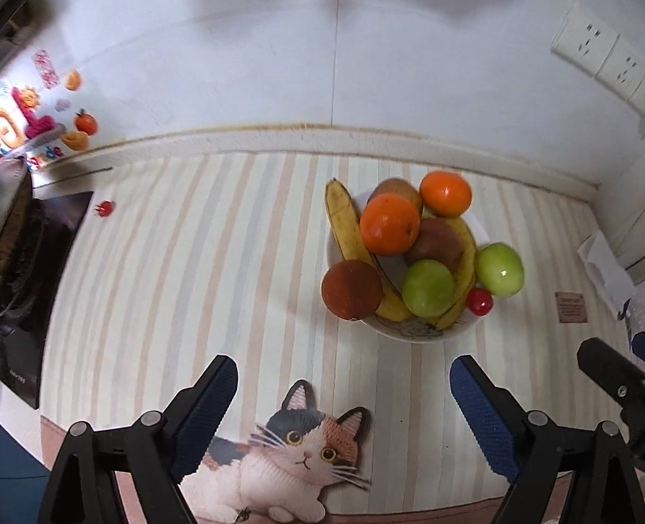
- How far is the brown round fruit at column 351, row 289 from where the picture was taken (cm)?
- 24.7 cm
- So how far is the white bowl at column 435, row 334 from the point at column 514, row 372 (cm)?
- 12.9 cm
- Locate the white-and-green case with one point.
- white-and-green case not visible
- Give a pixel on a small red fruit, and its distance along the optical axis in cm.
- column 478, row 302, 27.2 cm
- At what distance from the camera does the point at column 435, row 378 appear (cm)?
- 28.0 cm
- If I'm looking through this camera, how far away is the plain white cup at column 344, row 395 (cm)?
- no plain white cup in view
